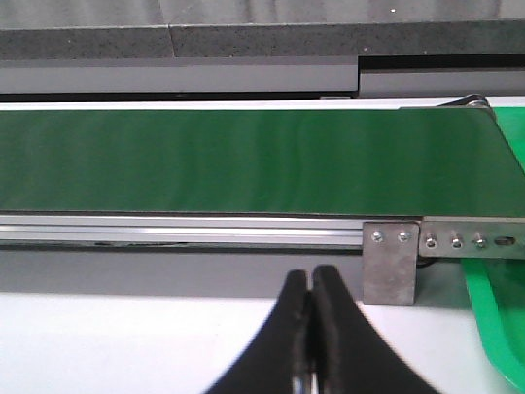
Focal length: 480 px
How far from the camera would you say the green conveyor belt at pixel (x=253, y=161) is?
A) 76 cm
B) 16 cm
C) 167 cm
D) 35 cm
D) 35 cm
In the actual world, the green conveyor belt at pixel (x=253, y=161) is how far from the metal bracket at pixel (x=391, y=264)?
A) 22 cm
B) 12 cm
B) 12 cm
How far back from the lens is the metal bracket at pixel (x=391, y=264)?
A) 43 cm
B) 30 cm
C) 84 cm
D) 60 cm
B) 30 cm
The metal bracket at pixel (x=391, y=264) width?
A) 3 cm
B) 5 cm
A) 3 cm
